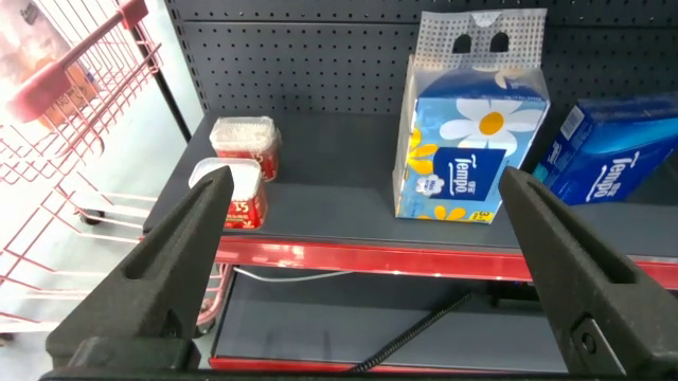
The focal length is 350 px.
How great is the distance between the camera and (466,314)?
0.826m

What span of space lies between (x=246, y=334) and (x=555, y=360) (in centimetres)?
69.3

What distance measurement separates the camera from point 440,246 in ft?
1.544

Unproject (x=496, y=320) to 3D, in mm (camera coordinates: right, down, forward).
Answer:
(370, 309, 818)

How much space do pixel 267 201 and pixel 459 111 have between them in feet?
0.982

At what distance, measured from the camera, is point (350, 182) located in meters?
0.552

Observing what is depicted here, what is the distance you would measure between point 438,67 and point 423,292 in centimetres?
62.8

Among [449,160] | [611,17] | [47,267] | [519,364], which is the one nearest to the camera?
[449,160]

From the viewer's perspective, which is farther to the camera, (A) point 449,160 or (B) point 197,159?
(B) point 197,159

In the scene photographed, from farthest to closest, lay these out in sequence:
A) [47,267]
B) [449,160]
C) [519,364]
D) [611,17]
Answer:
1. [47,267]
2. [519,364]
3. [611,17]
4. [449,160]

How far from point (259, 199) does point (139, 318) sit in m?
0.404

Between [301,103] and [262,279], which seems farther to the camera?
[262,279]

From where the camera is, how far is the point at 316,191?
542 mm

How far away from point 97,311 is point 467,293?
0.898 m

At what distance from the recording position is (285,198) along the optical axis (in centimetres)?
53.1

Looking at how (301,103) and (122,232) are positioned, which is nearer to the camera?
(301,103)

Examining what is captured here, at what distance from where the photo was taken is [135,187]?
3.890ft

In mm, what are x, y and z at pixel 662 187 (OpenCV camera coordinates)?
(509, -3, 546)

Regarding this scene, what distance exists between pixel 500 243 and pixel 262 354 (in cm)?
57.3

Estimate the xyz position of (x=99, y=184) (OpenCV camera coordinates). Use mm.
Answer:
(-842, -18, 1199)

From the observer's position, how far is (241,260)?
491 millimetres

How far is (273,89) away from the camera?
0.658 m

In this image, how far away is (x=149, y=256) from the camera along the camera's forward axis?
0.277 ft
